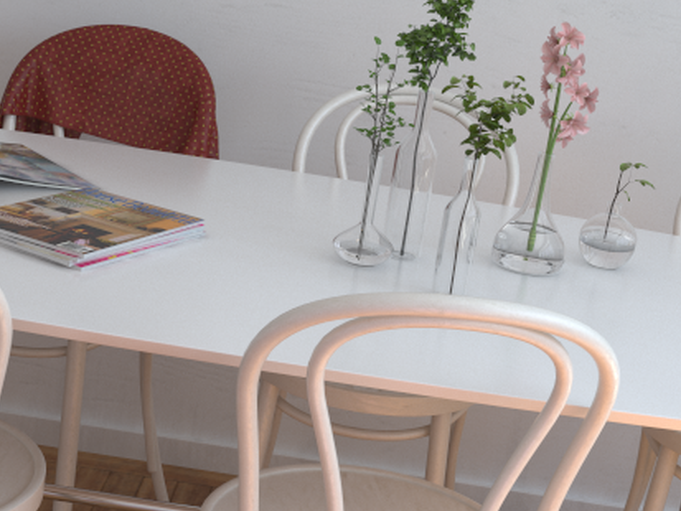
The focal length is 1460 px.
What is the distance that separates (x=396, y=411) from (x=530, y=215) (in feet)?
1.31

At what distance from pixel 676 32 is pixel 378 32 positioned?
583mm

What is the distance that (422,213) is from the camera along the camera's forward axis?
6.56 ft

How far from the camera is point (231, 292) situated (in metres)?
1.76

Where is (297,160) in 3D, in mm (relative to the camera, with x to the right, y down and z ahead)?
(-74, -165, 2547)

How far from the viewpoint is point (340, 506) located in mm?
1511

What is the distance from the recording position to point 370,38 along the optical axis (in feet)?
9.41

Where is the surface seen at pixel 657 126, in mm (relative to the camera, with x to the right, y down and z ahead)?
(629, -257, 2882)

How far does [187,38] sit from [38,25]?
0.29 m

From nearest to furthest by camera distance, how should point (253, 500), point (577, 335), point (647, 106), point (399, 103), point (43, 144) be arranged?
1. point (577, 335)
2. point (253, 500)
3. point (43, 144)
4. point (399, 103)
5. point (647, 106)

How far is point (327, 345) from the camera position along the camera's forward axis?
1.41 meters

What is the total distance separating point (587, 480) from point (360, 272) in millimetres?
1343

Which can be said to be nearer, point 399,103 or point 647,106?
point 399,103

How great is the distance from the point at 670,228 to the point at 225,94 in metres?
0.93

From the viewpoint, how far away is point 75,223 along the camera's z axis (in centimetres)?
187

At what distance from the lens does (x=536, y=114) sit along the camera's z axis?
289cm

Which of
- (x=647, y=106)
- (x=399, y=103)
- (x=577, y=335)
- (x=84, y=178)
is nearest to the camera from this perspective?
(x=577, y=335)

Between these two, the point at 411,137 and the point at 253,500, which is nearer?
the point at 253,500

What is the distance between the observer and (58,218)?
189cm

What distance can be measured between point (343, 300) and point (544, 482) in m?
1.82

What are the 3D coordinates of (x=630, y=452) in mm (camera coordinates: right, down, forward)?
(612, 415, 3064)

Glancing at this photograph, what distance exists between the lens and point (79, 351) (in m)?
2.42
